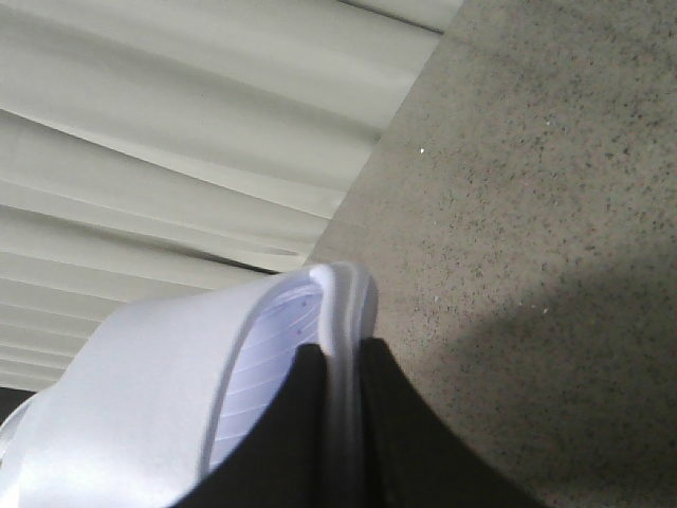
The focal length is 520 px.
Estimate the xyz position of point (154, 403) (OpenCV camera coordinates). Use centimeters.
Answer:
(-5.7, 4.9, 15.9)

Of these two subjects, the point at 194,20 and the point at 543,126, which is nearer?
the point at 543,126

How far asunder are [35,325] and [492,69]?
1.21 metres

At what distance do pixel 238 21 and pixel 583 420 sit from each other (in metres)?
0.51

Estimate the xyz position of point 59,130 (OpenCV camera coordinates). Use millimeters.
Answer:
(-400, -159, 739)

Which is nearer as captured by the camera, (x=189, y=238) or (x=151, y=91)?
(x=151, y=91)

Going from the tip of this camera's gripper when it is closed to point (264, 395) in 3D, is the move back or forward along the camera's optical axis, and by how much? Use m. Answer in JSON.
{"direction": "forward", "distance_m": 0.063}

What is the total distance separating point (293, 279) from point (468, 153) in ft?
1.01

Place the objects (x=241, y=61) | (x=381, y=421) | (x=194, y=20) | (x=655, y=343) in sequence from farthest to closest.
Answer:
(x=241, y=61), (x=194, y=20), (x=655, y=343), (x=381, y=421)

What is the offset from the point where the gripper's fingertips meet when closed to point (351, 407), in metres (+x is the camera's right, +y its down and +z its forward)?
(0.001, -0.002, -0.022)

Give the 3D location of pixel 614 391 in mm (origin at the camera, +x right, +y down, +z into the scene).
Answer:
(120, 65, 231)

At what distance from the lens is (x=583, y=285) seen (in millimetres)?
266

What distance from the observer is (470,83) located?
1.515 ft

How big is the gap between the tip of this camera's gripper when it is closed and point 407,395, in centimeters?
3.0

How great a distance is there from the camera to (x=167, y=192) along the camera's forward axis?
804 millimetres

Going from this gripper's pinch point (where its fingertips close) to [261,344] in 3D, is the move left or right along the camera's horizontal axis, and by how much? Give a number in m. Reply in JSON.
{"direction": "left", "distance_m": 0.029}

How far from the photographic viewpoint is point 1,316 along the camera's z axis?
1.19 m

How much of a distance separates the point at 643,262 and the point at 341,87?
472 mm

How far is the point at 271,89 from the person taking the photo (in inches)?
26.36

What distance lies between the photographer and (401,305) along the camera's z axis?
1.586 feet

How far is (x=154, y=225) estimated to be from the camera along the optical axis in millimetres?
894

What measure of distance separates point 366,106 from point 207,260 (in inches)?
19.67

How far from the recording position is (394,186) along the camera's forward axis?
0.59 metres

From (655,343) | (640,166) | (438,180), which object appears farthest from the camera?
(438,180)

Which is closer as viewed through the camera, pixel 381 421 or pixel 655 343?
pixel 381 421

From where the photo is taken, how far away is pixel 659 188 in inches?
9.28

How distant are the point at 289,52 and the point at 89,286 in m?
0.72
